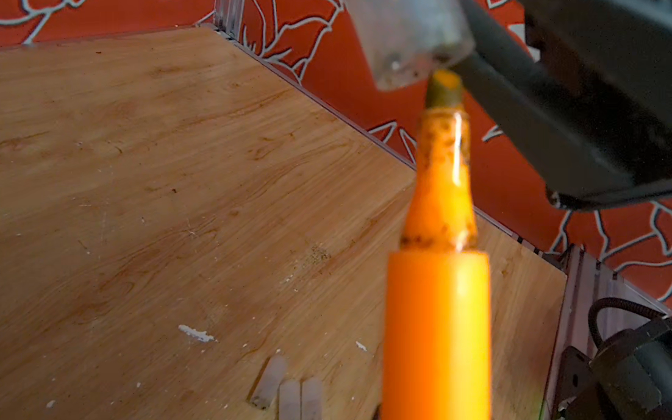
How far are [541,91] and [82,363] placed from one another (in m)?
0.36

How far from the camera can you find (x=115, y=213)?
43.6 centimetres

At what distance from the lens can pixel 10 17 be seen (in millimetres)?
580

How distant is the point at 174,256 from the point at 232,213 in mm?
75

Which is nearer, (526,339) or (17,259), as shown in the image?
(17,259)

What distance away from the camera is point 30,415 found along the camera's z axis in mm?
312

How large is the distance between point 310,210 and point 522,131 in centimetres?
42.9

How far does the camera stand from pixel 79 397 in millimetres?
323

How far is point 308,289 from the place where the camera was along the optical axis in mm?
426

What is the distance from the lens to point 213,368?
35.4 cm

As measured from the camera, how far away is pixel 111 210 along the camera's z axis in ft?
1.44

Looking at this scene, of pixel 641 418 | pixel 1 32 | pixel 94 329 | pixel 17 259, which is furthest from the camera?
pixel 1 32

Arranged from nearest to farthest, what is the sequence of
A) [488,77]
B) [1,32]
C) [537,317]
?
[488,77] < [537,317] < [1,32]

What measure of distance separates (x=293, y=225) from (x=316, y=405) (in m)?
0.19

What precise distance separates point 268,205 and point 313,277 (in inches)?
4.10

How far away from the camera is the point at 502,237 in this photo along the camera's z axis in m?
0.57

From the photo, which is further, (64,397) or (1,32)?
(1,32)

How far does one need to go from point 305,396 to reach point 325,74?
0.55 meters

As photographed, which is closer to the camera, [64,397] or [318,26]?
[64,397]

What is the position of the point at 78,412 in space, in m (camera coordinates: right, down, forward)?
(-0.163, 0.123, 0.317)

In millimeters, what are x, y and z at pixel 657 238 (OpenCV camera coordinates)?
(476, 41, 530)

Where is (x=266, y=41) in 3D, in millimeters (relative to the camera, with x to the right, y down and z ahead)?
(-123, -299, 801)

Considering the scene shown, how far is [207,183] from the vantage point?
49.2 centimetres
